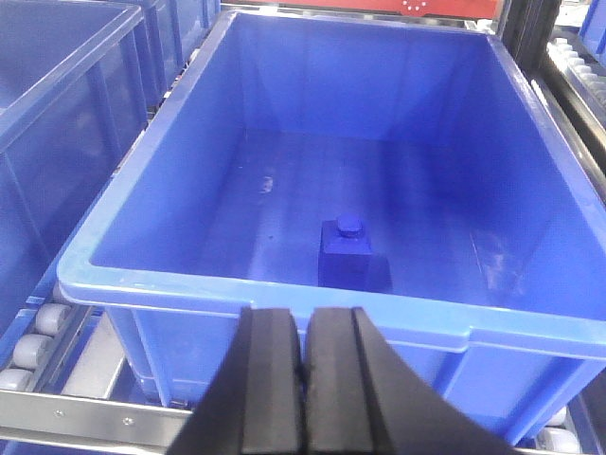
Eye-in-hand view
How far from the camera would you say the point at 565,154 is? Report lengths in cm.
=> 39.8
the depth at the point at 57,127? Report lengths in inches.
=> 18.2
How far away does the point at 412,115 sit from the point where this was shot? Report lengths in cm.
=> 67.3
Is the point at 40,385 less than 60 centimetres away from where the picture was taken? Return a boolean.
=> true
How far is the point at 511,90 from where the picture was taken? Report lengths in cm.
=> 49.4
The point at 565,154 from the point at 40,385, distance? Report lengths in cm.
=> 48.3
